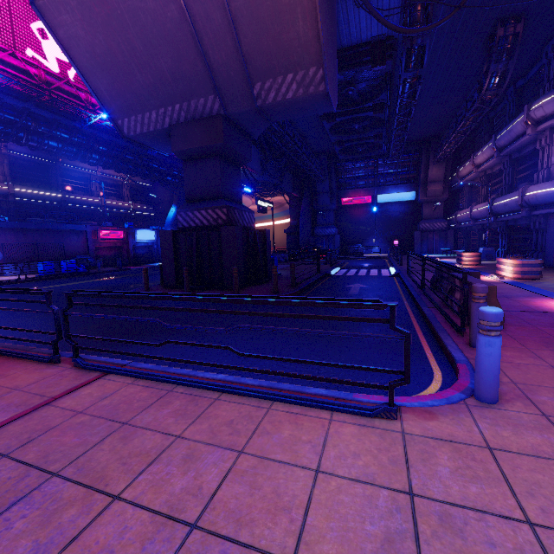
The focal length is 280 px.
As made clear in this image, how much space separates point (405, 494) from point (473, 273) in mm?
7689

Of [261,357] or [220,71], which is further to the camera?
[220,71]

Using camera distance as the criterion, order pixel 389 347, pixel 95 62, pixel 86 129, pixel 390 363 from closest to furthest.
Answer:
pixel 390 363 → pixel 389 347 → pixel 95 62 → pixel 86 129

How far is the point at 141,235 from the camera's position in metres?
37.2

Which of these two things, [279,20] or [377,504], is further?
[279,20]

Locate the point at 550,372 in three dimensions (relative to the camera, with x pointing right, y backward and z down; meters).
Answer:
(3.72, -3.77, 1.30)

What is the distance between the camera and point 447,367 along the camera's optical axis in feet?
14.6

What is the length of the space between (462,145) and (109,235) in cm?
4328

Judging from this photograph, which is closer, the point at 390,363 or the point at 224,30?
the point at 390,363

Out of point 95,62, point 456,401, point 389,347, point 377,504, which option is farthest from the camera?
point 95,62

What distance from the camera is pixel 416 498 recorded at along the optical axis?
2.02 m

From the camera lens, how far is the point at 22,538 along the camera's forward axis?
1830 mm

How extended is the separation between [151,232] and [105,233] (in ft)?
23.4

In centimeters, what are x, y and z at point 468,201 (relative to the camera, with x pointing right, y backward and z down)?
(2040, -2947, -806)

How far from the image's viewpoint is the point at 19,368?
455 centimetres

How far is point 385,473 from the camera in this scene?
2.23 m

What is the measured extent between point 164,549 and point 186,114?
14.0 metres

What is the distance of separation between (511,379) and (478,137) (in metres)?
33.2

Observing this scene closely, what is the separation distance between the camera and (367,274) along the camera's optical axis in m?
17.0

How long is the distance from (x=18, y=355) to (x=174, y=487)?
4781 millimetres

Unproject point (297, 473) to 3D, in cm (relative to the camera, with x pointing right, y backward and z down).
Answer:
(17, -227, 161)

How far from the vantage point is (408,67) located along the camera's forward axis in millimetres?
13742

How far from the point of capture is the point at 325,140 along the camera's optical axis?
29.7 metres
